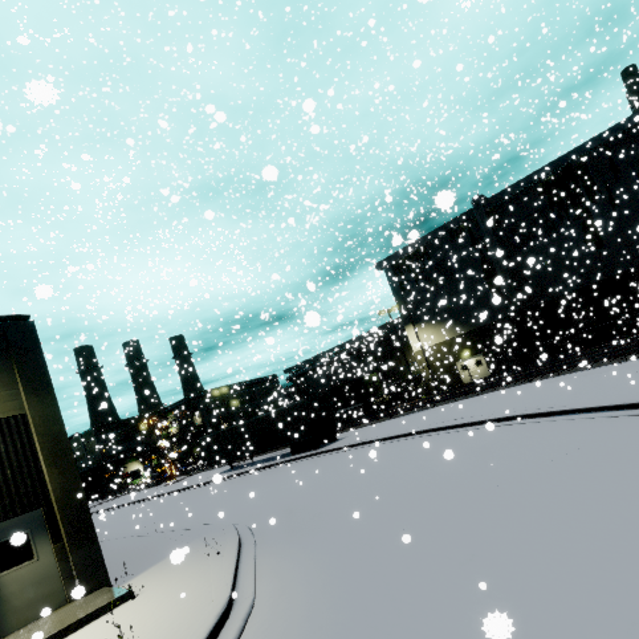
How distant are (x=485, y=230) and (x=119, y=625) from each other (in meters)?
38.7

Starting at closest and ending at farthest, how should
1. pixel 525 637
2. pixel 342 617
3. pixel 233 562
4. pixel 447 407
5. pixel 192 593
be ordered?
pixel 525 637
pixel 342 617
pixel 192 593
pixel 233 562
pixel 447 407

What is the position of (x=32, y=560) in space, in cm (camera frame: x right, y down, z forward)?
(-707, 602, 1057)

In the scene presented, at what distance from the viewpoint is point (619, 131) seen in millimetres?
32307

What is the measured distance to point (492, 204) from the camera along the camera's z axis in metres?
39.0

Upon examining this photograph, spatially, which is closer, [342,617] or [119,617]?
[342,617]

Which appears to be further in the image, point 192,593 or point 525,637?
point 192,593

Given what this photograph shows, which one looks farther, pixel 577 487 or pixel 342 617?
pixel 577 487

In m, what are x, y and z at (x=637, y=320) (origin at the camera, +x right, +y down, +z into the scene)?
(25.50, 0.14, 32.18)

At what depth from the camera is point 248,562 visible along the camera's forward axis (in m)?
9.87

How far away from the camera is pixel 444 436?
57.9 ft

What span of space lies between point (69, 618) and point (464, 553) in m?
8.87

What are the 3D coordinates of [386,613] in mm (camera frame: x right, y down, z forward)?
(954, 4180, 5572)

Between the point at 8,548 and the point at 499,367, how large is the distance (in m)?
39.0

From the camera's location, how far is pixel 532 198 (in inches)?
1478

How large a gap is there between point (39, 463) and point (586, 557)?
12.6 m

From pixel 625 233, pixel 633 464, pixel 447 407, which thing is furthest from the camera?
pixel 625 233

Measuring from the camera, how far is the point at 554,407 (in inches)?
549

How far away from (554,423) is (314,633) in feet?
34.9

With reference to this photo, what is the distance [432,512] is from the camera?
29.2 ft

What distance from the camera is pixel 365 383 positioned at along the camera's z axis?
135ft

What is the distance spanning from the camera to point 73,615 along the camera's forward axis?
938cm

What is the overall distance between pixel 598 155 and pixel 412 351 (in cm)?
2505
